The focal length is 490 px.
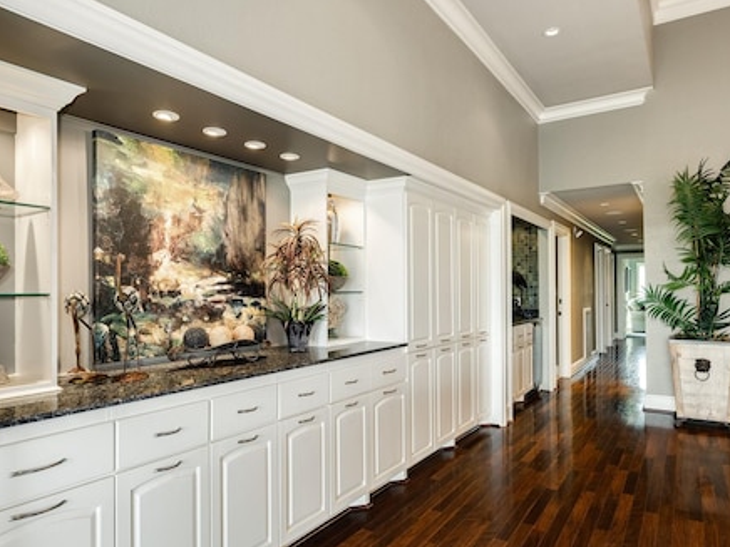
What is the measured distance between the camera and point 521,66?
16.6ft

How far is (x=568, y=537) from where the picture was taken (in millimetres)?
2601

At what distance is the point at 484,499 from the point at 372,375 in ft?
3.56

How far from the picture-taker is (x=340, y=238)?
12.1 feet

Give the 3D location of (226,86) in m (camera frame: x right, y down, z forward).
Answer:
(-0.58, -0.79, 2.10)

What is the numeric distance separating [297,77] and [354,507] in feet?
8.16

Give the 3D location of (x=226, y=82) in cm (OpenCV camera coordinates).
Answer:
(-58, -80, 210)

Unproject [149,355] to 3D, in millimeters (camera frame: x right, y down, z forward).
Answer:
(-1098, 421, 2515)

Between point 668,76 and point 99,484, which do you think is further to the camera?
point 668,76

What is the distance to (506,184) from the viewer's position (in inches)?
208

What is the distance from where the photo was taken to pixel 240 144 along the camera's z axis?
2.74 m

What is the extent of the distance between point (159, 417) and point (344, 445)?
1.24m

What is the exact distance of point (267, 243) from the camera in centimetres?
322

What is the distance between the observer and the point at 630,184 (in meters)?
5.80

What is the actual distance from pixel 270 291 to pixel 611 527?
8.03ft

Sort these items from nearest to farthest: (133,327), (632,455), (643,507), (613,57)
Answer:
(133,327) → (643,507) → (632,455) → (613,57)

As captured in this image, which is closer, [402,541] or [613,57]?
[402,541]

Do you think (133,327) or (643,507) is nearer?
(133,327)

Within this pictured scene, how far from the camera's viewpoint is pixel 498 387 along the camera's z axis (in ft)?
16.0

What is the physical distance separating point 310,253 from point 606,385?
17.9 feet

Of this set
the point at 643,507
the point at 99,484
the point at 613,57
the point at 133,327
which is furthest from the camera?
the point at 613,57

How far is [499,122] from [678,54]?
2.23 meters

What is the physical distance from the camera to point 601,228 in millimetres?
9244
